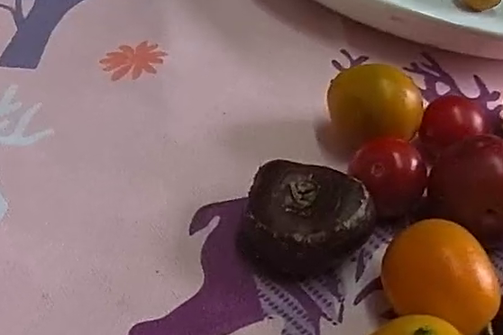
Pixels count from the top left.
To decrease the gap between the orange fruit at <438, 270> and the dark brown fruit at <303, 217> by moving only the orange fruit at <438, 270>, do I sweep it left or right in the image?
left

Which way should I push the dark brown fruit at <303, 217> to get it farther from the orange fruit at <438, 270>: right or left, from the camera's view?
left

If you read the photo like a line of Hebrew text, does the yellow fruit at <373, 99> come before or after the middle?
before

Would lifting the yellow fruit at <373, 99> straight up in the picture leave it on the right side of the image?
yes

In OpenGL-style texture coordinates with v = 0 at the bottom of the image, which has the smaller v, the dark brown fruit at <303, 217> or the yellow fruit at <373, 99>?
the dark brown fruit

